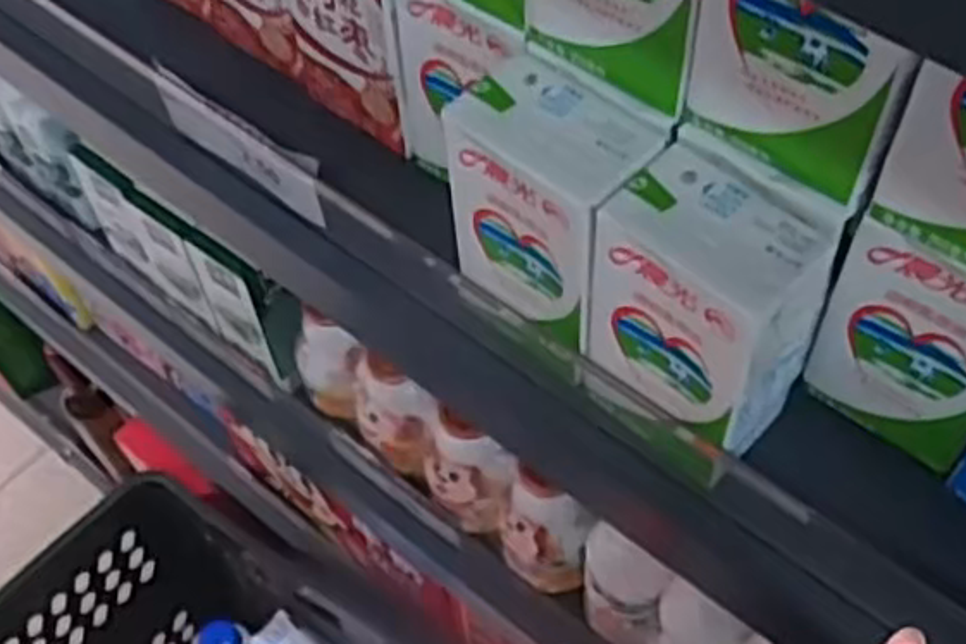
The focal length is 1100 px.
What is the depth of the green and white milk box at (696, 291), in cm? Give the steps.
Opposite edges: (758, 185), (627, 424)
Real size ≈ 9.3 cm
Apparent size = √((758 - 627)² + (424 - 185)²) = 273 px
Distance = focal length · real size / apparent size = 1100 · 9.3 / 273 = 37.5 cm
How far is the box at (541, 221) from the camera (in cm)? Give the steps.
Opposite edges: (573, 78), (488, 293)
Real size ≈ 8.4 cm
Apparent size = √((573 - 488)² + (293 - 78)²) = 231 px
Distance = focal length · real size / apparent size = 1100 · 8.4 / 231 = 40.0 cm
